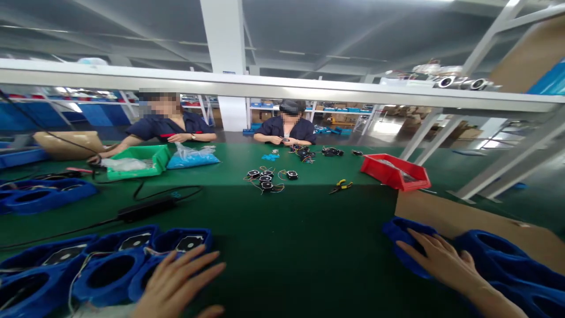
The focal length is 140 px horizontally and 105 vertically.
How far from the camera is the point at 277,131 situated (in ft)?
3.75

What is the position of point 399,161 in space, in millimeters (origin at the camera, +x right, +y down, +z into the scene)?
(621, 5, 715)

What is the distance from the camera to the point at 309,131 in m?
1.14

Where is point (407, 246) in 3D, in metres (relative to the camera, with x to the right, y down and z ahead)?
(0.278, 0.250, 0.301)

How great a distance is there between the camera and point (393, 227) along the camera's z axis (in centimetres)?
37.2

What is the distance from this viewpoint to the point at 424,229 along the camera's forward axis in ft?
1.18

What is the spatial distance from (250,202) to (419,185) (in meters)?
0.71

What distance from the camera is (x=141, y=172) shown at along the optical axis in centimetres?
56.4

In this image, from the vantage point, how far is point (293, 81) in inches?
14.28

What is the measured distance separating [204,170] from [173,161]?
15.1 cm

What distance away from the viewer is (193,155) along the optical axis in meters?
0.71

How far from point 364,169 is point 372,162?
2.83 inches

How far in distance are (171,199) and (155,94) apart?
0.96 m

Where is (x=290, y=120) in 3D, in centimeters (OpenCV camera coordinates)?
(7.5, -40.9, 105.0)

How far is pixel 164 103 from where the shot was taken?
878mm

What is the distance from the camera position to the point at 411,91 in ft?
1.27
